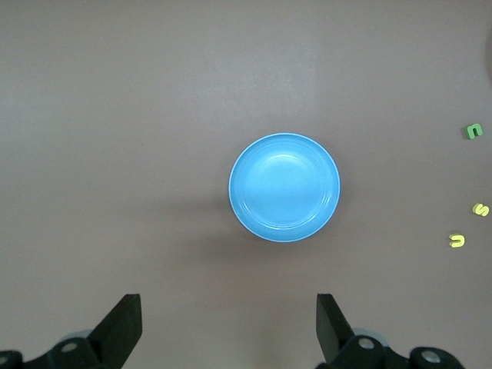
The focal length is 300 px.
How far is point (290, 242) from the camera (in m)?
0.570
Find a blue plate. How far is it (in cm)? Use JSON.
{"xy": [284, 181], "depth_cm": 54.4}
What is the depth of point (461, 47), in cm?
50.6
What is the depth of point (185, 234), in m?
0.570
